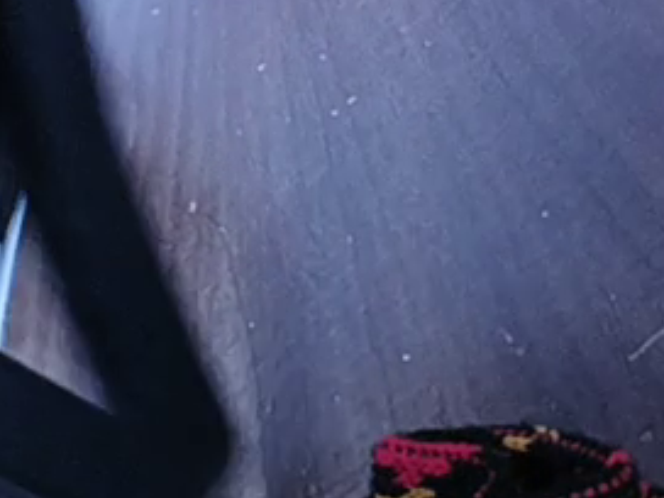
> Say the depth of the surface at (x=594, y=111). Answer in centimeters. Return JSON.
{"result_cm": 14.4}
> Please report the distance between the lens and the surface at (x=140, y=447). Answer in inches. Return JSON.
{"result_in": 2.8}
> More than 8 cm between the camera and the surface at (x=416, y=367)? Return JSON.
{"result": true}
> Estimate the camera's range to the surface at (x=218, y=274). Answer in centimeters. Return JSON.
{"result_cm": 21.5}
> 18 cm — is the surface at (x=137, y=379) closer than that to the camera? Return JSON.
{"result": true}
